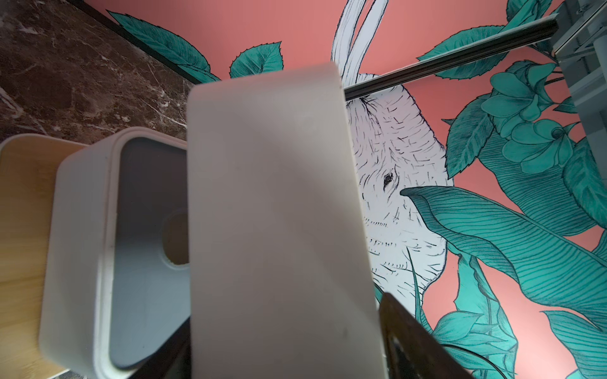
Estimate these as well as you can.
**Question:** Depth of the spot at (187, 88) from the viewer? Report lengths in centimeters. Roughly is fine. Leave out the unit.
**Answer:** 59

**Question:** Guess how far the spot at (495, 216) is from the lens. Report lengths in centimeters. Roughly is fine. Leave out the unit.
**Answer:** 57

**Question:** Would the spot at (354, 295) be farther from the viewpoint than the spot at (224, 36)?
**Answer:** No

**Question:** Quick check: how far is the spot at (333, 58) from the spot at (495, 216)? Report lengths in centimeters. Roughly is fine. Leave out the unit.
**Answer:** 62

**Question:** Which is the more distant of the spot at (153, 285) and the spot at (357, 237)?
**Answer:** spot at (153, 285)

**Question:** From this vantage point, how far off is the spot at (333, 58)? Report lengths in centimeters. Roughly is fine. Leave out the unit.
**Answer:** 65

